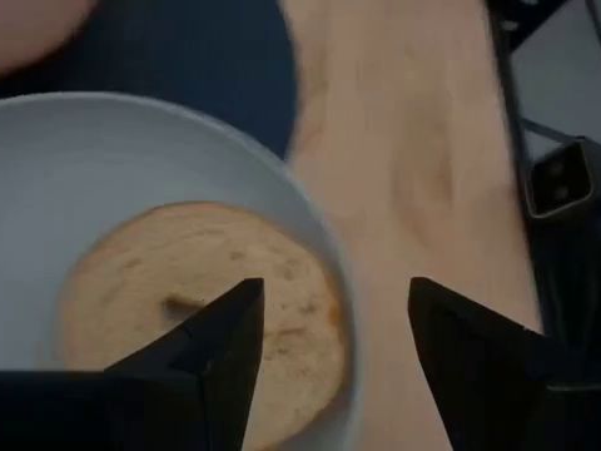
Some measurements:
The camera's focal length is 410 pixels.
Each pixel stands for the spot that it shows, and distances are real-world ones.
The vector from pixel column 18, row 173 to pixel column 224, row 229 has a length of 9.0 cm.
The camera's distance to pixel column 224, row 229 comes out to 17.2 cm.
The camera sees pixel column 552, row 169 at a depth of 26.4 cm.
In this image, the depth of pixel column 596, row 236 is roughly 24.1 cm.
